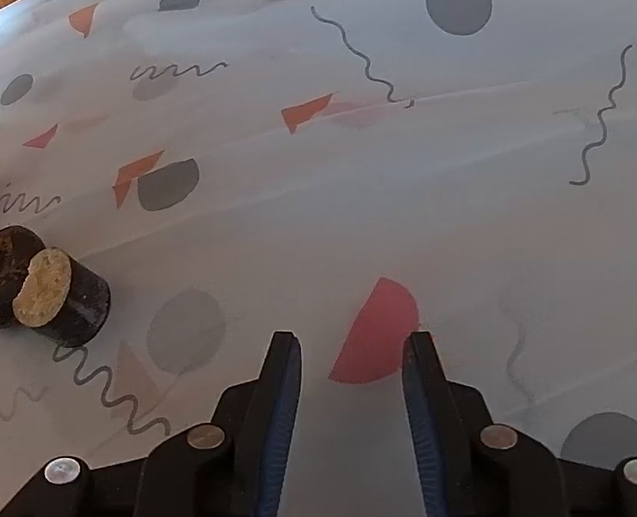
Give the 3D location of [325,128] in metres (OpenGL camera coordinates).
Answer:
(0.003, 0.055, -0.198)

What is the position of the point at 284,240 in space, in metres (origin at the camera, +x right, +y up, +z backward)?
(-0.012, 0.006, -0.170)

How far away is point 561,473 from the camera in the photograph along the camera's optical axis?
6.6 centimetres

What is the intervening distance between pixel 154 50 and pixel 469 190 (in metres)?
0.22

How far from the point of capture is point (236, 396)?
9.7 cm

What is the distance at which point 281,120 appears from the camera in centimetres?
20.8

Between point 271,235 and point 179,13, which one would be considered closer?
point 271,235

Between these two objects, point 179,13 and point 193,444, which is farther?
point 179,13

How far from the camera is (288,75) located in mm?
228

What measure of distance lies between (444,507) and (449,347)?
0.235ft

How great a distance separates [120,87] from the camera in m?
0.26

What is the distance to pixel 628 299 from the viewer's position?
0.13 meters

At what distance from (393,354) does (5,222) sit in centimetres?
20.8

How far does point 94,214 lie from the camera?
0.20 metres

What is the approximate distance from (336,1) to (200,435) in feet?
0.68

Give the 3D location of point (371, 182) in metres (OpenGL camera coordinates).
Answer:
(0.020, 0.028, -0.177)

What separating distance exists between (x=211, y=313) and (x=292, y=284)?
3.0 cm

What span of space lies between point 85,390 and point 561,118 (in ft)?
0.70

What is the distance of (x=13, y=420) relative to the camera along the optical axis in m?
0.15

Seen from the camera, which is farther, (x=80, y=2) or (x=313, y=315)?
(x=80, y=2)

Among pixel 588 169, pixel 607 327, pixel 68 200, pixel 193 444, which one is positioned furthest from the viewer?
pixel 68 200

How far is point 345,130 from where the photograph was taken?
0.20 metres

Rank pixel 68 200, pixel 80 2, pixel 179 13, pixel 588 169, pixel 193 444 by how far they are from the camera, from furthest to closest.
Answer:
pixel 80 2
pixel 179 13
pixel 68 200
pixel 588 169
pixel 193 444
